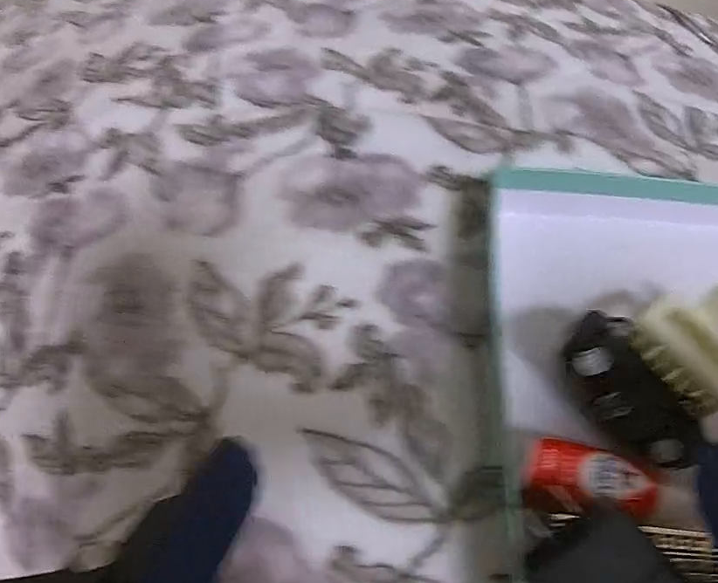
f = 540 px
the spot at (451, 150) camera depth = 28.7 cm
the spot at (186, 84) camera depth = 33.8 cm
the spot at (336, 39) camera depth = 35.6 cm
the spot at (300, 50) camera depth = 35.1 cm
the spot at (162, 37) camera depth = 38.1 cm
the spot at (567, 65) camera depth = 33.3 cm
